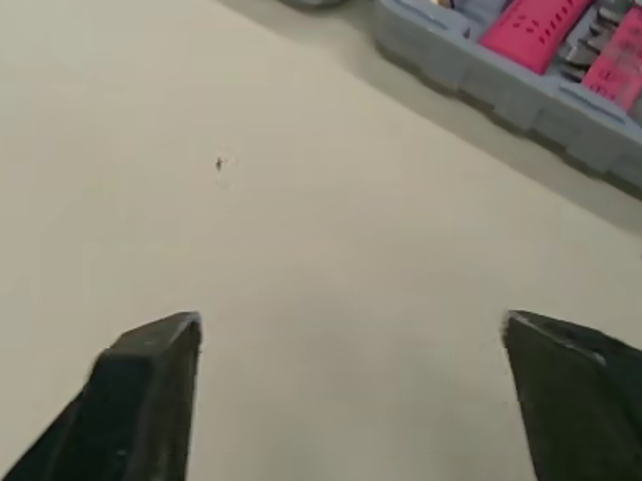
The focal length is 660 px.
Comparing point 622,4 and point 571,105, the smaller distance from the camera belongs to point 571,105.
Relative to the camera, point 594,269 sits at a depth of 7.5 inches.
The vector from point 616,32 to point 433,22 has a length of 2.5 inches.
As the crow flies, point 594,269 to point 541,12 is 3.4 inches.
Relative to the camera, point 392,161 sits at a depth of 7.8 inches.
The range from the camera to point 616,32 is 8.6 inches.
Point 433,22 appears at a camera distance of 8.0 inches.
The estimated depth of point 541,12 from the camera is 8.4 inches.
